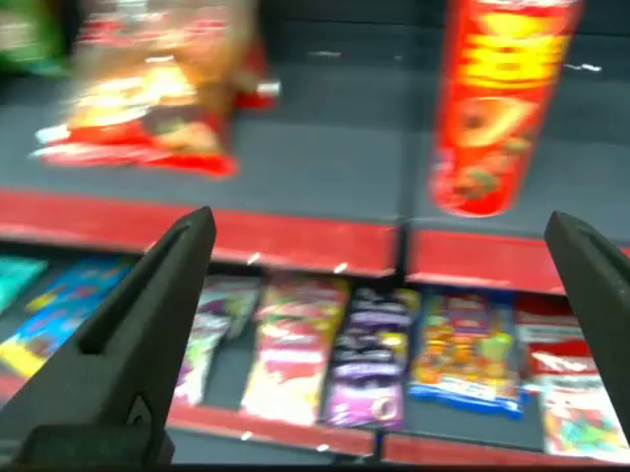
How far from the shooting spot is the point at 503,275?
1.029 ft

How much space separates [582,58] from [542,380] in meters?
0.445

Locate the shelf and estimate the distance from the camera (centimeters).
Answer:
(286, 243), 35.3 centimeters

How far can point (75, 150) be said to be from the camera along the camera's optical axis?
426 millimetres

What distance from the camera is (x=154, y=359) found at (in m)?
0.091

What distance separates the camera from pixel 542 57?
9.35 inches

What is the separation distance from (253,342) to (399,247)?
18.17 inches

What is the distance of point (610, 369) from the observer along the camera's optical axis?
0.095m

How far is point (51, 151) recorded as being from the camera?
437mm

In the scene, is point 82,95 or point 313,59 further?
point 313,59

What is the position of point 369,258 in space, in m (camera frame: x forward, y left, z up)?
(0.333, -0.043, -0.018)

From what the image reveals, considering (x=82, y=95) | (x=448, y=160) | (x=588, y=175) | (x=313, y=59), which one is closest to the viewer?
(x=448, y=160)

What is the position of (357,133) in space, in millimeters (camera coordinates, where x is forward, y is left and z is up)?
(430, -43, 103)

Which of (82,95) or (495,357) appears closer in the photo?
(82,95)

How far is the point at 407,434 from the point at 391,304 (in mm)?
213

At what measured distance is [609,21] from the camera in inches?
17.70

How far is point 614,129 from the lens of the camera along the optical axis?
0.415m

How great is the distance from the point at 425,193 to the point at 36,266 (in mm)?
799

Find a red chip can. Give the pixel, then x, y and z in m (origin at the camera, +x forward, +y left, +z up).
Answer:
[490,106], at (0.262, -0.110, 0.081)
